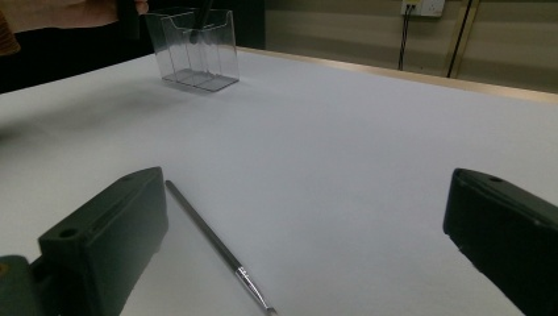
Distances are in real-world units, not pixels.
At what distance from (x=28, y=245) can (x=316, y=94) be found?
1.098 feet

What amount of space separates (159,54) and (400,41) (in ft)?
4.16

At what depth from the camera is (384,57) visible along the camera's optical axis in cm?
144.2

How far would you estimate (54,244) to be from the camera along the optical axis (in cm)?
5.3

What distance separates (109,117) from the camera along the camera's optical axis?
362mm

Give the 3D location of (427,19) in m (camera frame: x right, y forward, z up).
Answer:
(0.663, 1.267, 0.618)

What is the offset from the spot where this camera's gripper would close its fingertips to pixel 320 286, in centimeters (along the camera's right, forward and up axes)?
(1.5, 5.1, -6.7)

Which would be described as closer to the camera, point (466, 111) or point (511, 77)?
point (466, 111)

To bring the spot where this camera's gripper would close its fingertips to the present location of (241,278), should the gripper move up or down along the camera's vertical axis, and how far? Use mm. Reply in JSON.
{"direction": "down", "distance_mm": 66}

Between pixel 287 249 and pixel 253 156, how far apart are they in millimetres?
114

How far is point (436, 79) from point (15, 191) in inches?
21.95

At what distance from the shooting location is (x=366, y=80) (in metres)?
0.43

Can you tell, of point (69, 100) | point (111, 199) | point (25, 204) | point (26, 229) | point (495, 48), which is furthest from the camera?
point (495, 48)

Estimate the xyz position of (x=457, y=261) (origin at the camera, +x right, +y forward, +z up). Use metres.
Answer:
(0.108, 0.172, -0.063)

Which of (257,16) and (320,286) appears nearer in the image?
(320,286)

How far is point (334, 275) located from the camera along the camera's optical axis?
16.9 cm

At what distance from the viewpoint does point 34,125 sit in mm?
355

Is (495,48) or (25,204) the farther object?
(495,48)

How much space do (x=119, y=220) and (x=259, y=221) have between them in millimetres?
149

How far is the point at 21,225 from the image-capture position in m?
0.21

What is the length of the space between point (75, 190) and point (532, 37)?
1.55m

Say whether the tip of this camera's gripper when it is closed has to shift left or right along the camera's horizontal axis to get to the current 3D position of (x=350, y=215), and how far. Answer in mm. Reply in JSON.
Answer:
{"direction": "right", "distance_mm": 44}

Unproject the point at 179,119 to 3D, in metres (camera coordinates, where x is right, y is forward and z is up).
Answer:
(-0.121, 0.350, 0.047)

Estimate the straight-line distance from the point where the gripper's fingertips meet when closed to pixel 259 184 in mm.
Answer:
132

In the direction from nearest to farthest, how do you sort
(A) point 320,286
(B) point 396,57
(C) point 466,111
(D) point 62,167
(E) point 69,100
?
(A) point 320,286
(D) point 62,167
(C) point 466,111
(E) point 69,100
(B) point 396,57

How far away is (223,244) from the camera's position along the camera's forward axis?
0.629ft

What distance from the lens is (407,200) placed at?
0.22m
